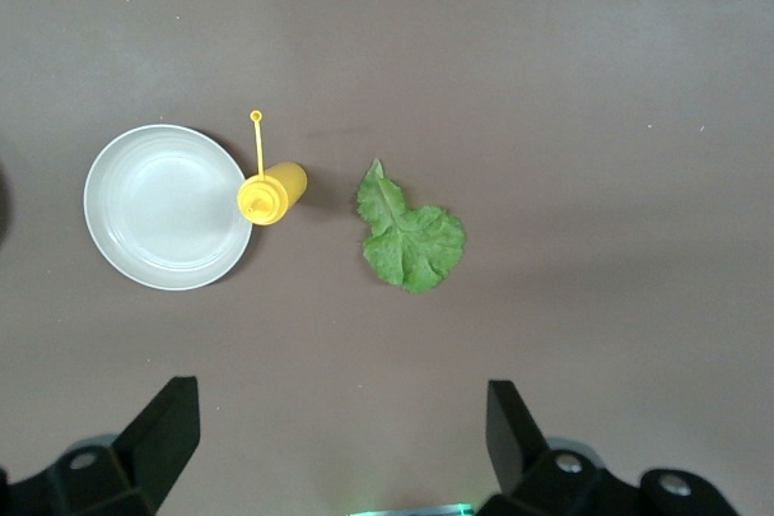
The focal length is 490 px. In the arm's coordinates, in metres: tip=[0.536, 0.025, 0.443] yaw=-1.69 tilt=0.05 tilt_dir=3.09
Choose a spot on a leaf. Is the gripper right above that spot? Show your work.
Leaf: pixel (415, 247)
Going straight down, the gripper lands at: (366, 203)
Gap right in the image ≈ 0.060 m
Gap up in the image ≈ -0.055 m
Image right, in the arm's axes = (cos(yaw), sin(yaw)) = (cos(-1.69), sin(-1.69)) = (-0.119, -0.993)
Image up, in the arm's axes = (-sin(yaw), cos(yaw)) = (0.993, -0.119)
Move = gap right × image right + gap up × image up = 0.060 × (-0.119, -0.993) + (-0.055) × (0.993, -0.119) = (-0.062, -0.053) m
New position = tip + move = (0.536, 0.025) + (-0.062, -0.053) = (0.474, -0.028) m
Distance to move = √((-0.062)² + (-0.053)²) = 0.082 m
Lined up (within 0.02 m)? 0.082 ≥ 0.02, so no
